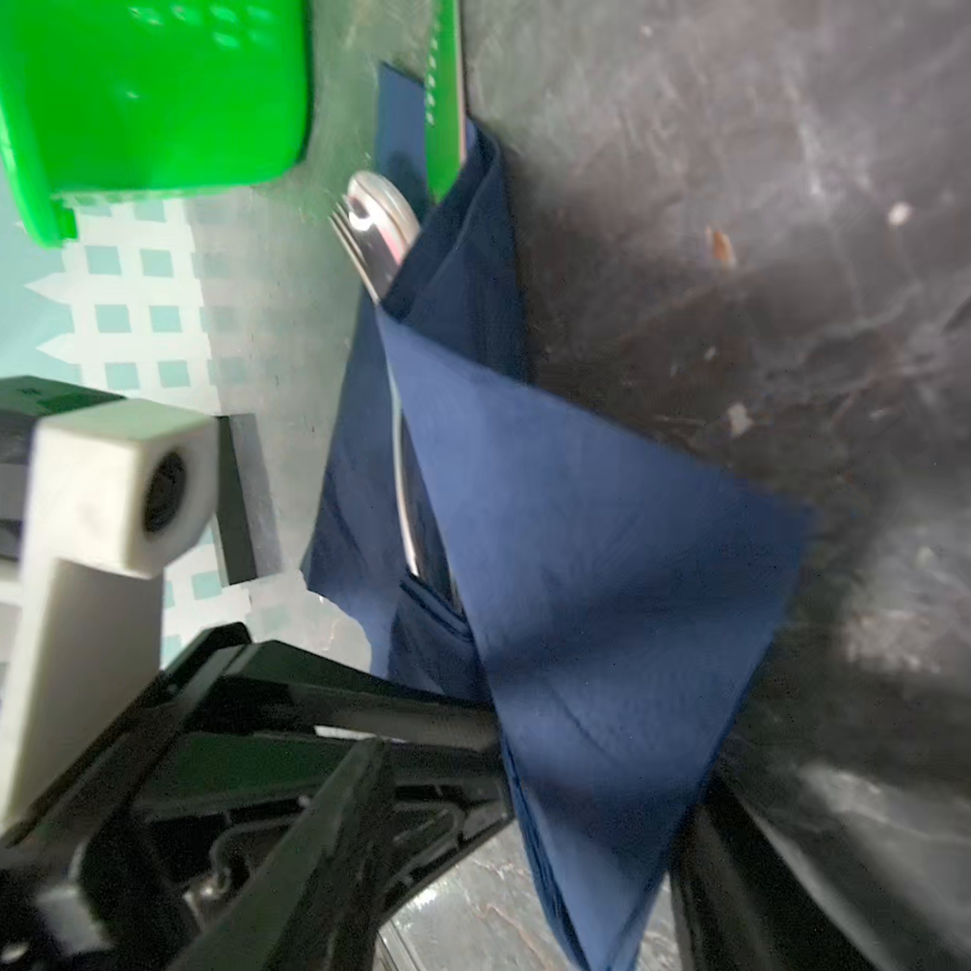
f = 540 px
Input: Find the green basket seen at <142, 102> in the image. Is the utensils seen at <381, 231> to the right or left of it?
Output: right
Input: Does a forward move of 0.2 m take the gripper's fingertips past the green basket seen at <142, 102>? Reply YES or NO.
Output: YES
